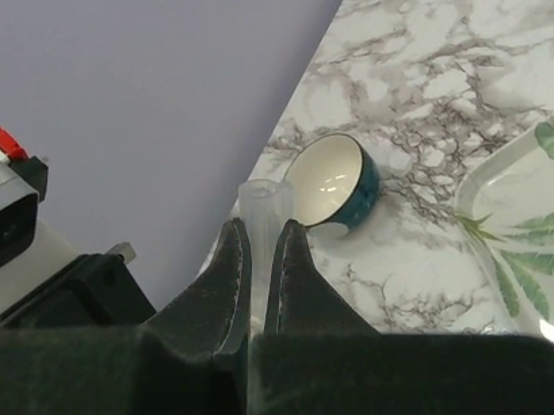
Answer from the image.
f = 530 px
sensor-to-pixel column 374, row 60 distance (centimeters):
70
measured depth of pixel column 3, row 274 (centimeters):
24
estimated depth of pixel column 193, row 71 (centimeters):
73
camera distance difference pixel column 137, row 318 vs pixel column 226, row 294 (centimeters):
15
camera depth of pixel column 312, row 223 (centimeters):
57
Distance (pixel column 226, row 294, pixel column 362, row 35) (centimeters):
71
d(pixel column 137, row 318, pixel column 3, row 274) (centimeters):
6
pixel column 362, row 35 range from camera (centimeters):
75
